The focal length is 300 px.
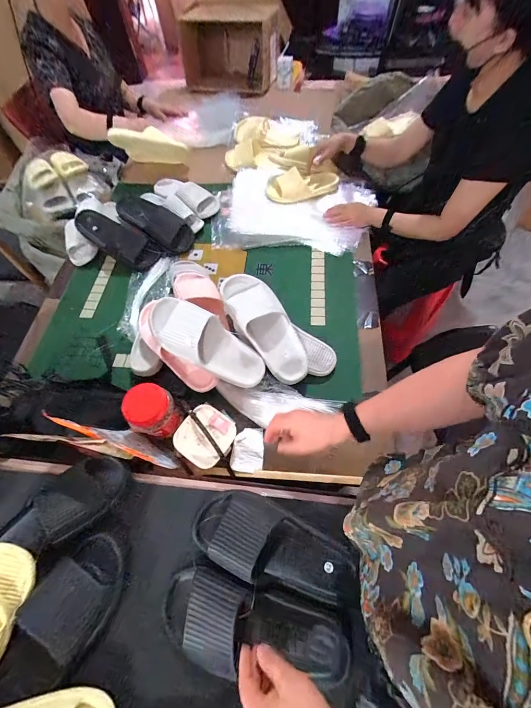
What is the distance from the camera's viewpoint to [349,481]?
623 millimetres

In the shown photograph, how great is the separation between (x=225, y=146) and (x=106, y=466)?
125.2 centimetres

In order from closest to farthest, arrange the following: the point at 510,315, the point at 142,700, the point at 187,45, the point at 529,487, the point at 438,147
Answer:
the point at 529,487
the point at 142,700
the point at 438,147
the point at 187,45
the point at 510,315

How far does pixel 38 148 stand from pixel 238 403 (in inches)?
54.45

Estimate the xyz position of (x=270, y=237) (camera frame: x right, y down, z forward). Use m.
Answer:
(0.015, -0.362, 0.938)

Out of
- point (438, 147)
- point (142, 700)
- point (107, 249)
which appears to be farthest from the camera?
point (438, 147)

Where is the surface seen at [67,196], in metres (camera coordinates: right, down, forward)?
(-0.730, -0.582, 1.113)

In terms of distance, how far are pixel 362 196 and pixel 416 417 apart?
923mm

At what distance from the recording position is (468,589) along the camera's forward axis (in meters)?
0.206

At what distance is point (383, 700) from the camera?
0.313 m

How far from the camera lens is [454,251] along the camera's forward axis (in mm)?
1091

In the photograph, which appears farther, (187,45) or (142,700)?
(187,45)

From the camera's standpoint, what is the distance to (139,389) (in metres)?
0.605

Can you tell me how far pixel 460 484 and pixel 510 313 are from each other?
6.457ft

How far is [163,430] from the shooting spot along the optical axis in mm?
645

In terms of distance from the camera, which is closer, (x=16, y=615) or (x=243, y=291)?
(x=16, y=615)

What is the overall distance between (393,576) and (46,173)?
145.0 cm

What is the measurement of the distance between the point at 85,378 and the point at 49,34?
115.1 cm

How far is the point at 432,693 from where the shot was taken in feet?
0.698

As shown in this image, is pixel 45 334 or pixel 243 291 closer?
pixel 243 291

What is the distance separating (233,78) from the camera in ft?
5.548

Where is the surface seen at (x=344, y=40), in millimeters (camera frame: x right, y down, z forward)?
(516, -2047, 1968)

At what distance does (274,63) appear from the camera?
126.8 cm
